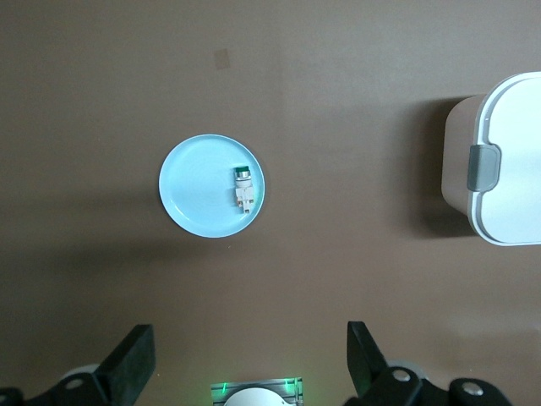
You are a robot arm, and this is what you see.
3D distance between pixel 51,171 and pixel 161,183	19.8 centimetres
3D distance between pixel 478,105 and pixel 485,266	35.3 centimetres
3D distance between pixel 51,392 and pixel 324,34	57.3 centimetres
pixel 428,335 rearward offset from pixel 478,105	23.1 centimetres
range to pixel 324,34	53.5 centimetres
